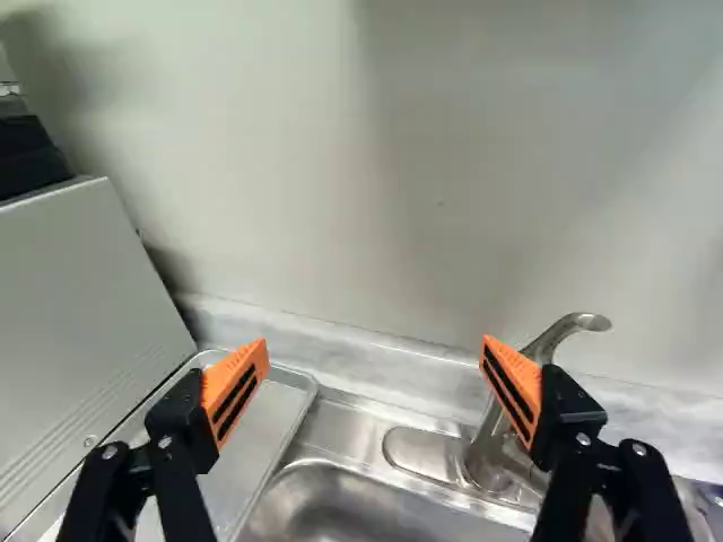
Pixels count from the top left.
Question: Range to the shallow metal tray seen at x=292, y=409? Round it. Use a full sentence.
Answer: Seen from the camera, the shallow metal tray seen at x=292, y=409 lies at a depth of 41 cm.

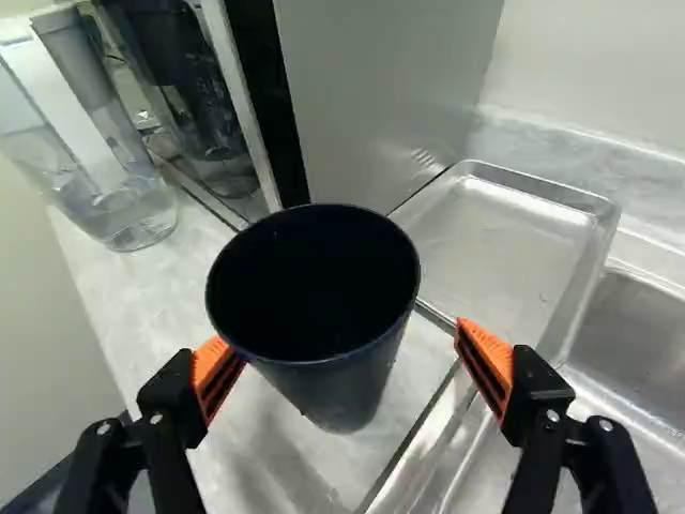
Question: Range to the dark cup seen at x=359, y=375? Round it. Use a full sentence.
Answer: Seen from the camera, the dark cup seen at x=359, y=375 lies at a depth of 10 cm.

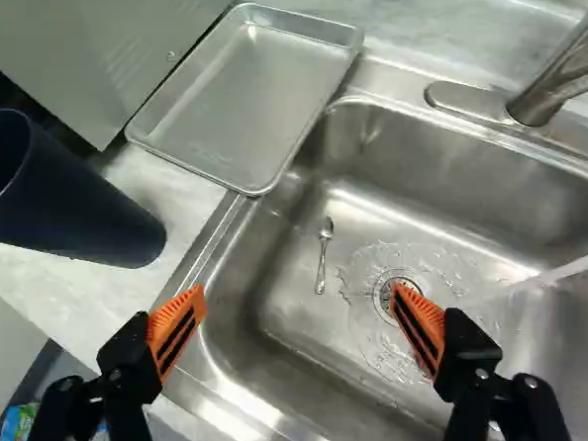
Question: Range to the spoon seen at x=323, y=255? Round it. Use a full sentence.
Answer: Seen from the camera, the spoon seen at x=323, y=255 lies at a depth of 48 cm.

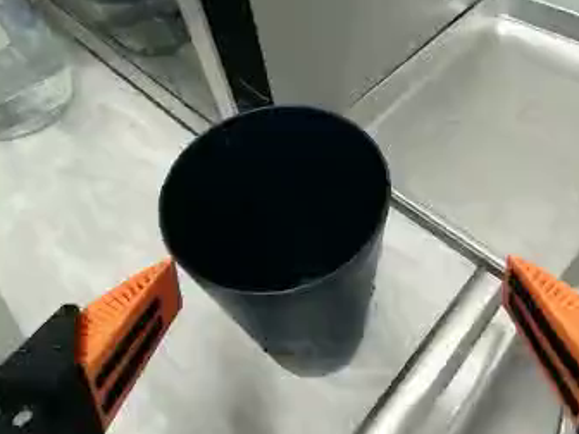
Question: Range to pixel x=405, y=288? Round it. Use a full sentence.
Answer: Seen from the camera, pixel x=405, y=288 lies at a depth of 30 cm.

